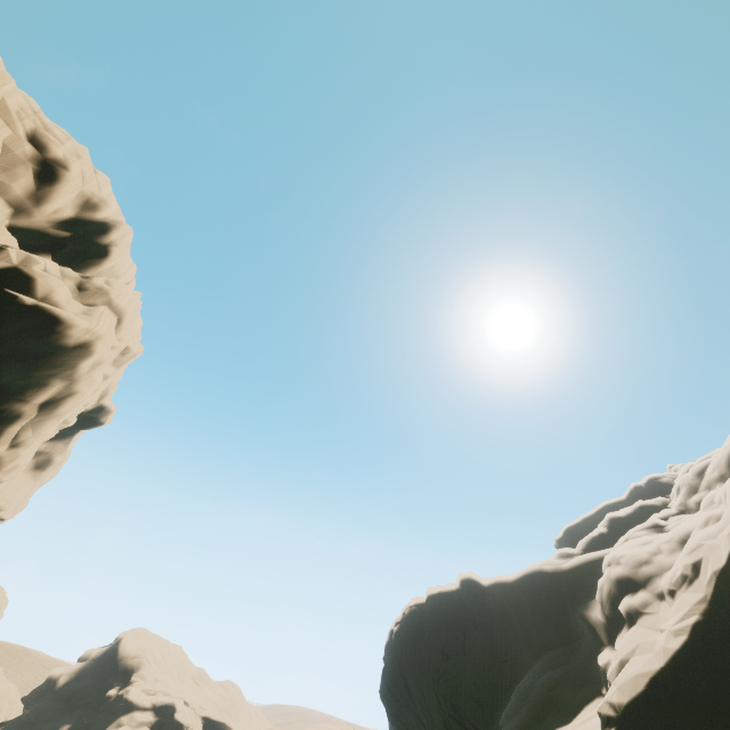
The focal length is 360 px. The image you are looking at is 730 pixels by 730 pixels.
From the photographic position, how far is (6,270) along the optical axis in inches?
767

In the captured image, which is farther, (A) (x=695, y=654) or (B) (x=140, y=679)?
(B) (x=140, y=679)

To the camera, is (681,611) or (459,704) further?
(459,704)

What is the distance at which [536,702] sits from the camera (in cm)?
2247

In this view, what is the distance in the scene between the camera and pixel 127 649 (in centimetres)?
7269

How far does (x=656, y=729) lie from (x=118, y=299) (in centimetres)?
3723

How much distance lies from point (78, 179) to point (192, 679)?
95.5 metres

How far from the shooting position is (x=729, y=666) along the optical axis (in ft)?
51.3

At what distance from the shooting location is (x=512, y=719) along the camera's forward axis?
22266 mm

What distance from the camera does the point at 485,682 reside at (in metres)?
30.9

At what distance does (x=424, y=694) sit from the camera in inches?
1320

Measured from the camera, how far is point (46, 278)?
829 inches

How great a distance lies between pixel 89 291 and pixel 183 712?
248 feet

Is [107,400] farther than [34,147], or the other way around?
[107,400]

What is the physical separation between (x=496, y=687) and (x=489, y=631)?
12.5ft

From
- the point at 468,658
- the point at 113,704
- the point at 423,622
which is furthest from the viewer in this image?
the point at 113,704

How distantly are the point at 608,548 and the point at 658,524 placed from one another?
16.4 feet

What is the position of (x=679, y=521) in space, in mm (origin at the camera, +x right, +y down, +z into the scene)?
(25344, 12649, 29438)

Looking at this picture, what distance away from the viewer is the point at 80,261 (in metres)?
26.8

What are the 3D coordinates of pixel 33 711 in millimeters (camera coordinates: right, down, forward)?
(-57561, 60137, 63406)

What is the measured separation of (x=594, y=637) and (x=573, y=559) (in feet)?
27.6

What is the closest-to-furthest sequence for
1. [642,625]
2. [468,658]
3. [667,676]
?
[667,676] < [642,625] < [468,658]

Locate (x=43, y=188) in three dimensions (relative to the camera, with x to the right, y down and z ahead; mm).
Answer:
(-19710, -10818, 22406)
